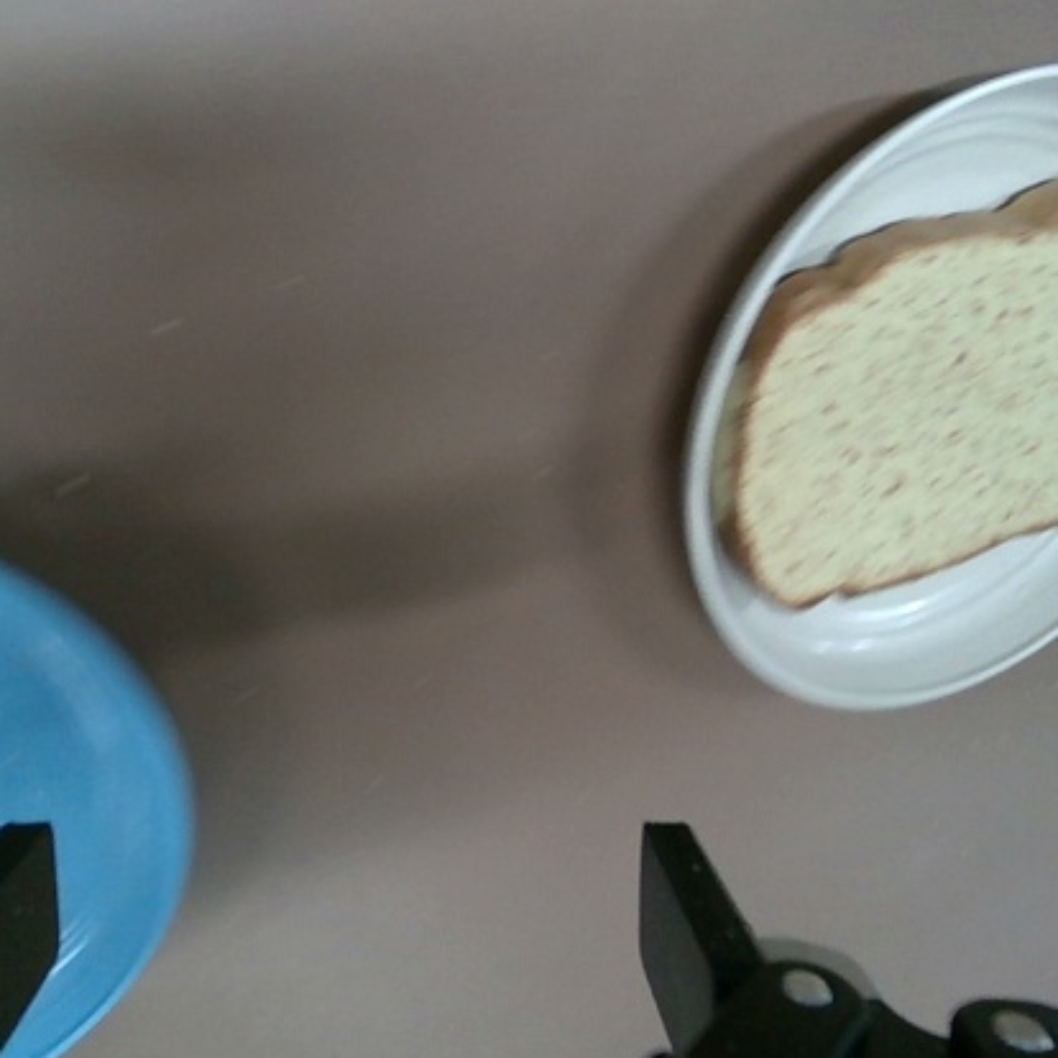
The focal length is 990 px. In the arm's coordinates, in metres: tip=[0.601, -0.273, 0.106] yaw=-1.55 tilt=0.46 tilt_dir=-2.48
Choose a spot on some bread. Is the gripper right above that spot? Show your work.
Bread: pixel (944, 420)
Going straight down, the gripper lands at: (251, 525)
Offset right in the picture ≈ 0.211 m
Offset up in the picture ≈ 0.006 m
Picture right, in the arm's axes = (cos(yaw), sin(yaw)) = (cos(-1.55), sin(-1.55)) = (0.021, -1.000)
Picture up, in the arm's axes = (-sin(yaw), cos(yaw)) = (1.000, 0.021)
Move = offset right × picture right + offset up × picture up = 0.211 × (0.021, -1.000) + 0.006 × (1.000, 0.021) = (0.010, -0.211) m
Target = tip + move = (0.601, -0.273) + (0.010, -0.211) = (0.611, -0.484) m
Distance to move = √(0.010² + (-0.211)²) = 0.211 m
Lined up (within 0.02 m)? 0.211 ≥ 0.02, so no
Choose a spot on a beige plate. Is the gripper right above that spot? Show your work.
Beige plate: pixel (918, 668)
Going straight down, the gripper lands at: (251, 525)
Offset right in the picture ≈ 0.220 m
Offset up in the picture ≈ -0.087 m
Picture right, in the arm's axes = (cos(yaw), sin(yaw)) = (cos(-1.55), sin(-1.55)) = (0.021, -1.000)
Picture up, in the arm's axes = (-sin(yaw), cos(yaw)) = (1.000, 0.021)
Move = offset right × picture right + offset up × picture up = 0.220 × (0.021, -1.000) + (-0.087) × (1.000, 0.021) = (-0.082, -0.222) m
Target = tip + move = (0.601, -0.273) + (-0.082, -0.222) = (0.519, -0.495) m
Distance to move = √((-0.082)² + (-0.222)²) = 0.237 m
Lined up (within 0.02 m)? 0.237 ≥ 0.02, so no
